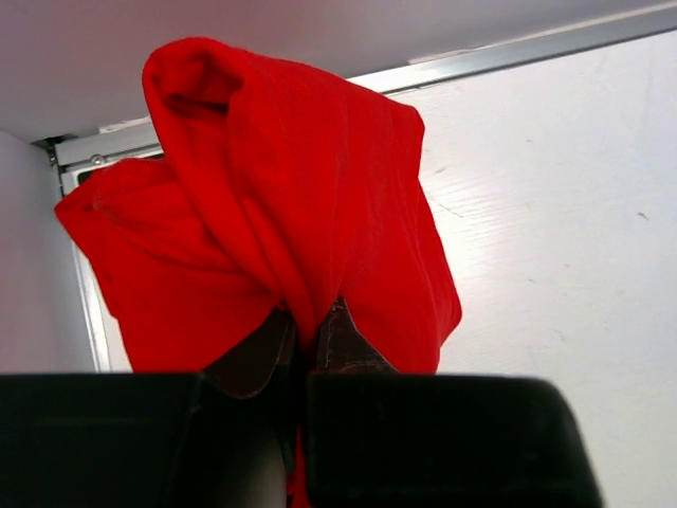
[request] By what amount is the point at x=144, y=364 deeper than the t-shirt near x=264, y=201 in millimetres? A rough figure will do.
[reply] about 238 millimeters
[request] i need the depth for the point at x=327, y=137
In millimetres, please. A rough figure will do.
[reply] about 139 millimeters
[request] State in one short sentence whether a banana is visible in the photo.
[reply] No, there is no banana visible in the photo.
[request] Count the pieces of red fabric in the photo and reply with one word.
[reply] One
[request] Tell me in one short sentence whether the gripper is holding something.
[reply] Yes, the gripper is holding something.
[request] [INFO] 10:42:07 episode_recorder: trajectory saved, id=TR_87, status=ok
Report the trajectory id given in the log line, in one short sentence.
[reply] The trajectory id is TR_87.
